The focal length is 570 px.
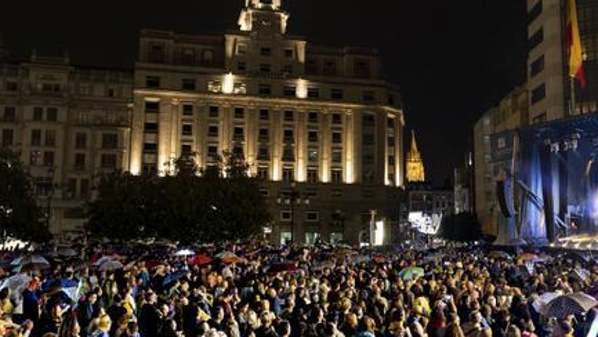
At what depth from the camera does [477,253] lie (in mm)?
30463

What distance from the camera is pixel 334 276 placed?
17516mm

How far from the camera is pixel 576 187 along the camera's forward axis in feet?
99.6

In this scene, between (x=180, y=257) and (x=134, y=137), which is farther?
(x=134, y=137)

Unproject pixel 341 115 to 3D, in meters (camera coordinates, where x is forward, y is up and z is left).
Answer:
(75.42, 7.01, -5.47)

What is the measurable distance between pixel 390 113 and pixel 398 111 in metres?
1.69

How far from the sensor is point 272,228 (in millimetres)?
69384

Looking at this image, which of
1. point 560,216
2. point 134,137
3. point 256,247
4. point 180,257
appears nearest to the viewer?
point 180,257

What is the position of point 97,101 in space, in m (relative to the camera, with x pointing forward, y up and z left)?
(72.73, 8.71, 26.28)

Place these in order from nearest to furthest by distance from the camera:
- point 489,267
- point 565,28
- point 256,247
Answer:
point 489,267, point 256,247, point 565,28

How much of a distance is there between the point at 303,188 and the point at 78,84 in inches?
1264

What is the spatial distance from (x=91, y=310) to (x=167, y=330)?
133 inches

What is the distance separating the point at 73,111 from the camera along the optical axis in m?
71.8

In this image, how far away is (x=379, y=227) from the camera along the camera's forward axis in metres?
72.4

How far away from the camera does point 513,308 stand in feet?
39.9

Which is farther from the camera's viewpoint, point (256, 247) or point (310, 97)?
point (310, 97)

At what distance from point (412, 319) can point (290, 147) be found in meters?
64.0

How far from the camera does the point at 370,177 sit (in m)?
74.7

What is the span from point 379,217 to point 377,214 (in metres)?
0.39

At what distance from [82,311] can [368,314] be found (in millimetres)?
5670

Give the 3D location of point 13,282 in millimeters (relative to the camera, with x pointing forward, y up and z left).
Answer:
(14604, -2981, 7506)

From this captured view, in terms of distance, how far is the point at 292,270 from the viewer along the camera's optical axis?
738 inches

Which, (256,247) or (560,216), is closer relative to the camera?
(560,216)
